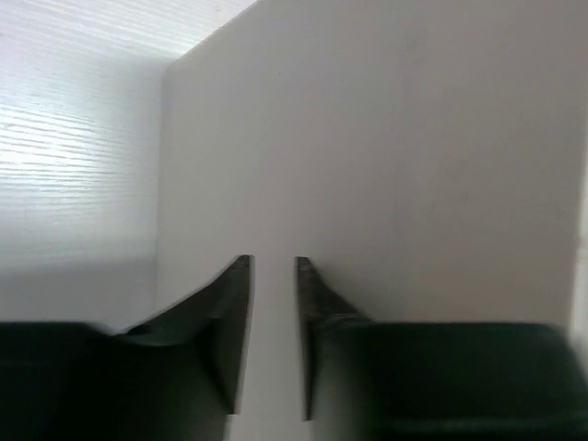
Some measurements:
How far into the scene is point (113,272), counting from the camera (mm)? Approx. 278 millimeters
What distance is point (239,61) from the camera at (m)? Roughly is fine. Approx. 0.20 meters
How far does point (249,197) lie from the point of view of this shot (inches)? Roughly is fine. Approx. 8 inches
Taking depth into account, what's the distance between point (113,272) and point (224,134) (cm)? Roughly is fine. Approx. 15 centimeters
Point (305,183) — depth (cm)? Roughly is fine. Approx. 16 centimeters
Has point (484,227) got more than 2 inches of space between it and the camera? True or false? True
